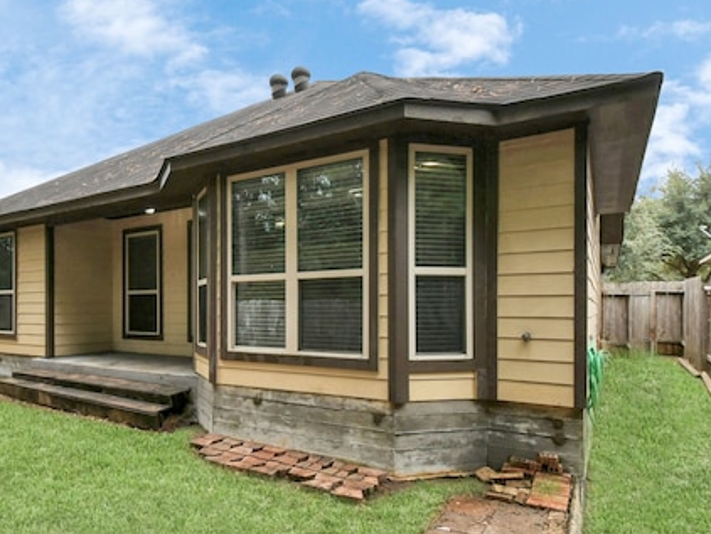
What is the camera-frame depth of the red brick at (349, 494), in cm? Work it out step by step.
Edge pixels: (331, 491), (364, 498)
True size parallel to the image plane ≈ 25.1 cm
Apparent size = √((364 − 331)² + (498 − 491)²) = 34 px
Focal length ≈ 510 px
Distance from the camera = focal length × true size ÷ apparent size = 510 × 25.1 ÷ 34 = 376.5 cm
